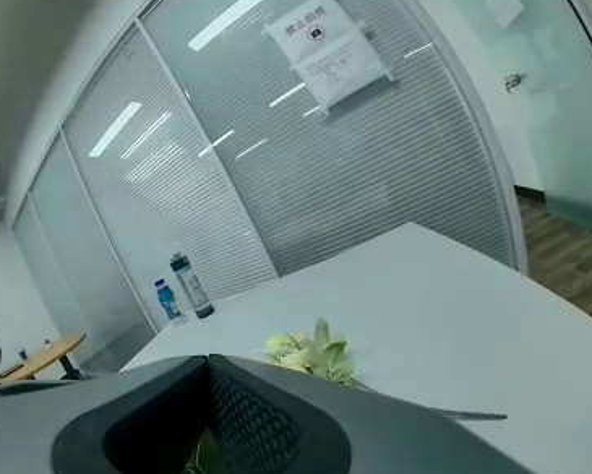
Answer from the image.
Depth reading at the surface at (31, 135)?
140.9 centimeters.
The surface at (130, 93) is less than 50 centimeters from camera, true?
No.
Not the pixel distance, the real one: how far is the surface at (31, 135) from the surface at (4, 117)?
93.1 centimeters.
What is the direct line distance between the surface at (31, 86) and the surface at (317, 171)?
285.8 centimeters.
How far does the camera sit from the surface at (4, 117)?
139.1 centimeters.
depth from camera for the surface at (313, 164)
109.8 centimeters.
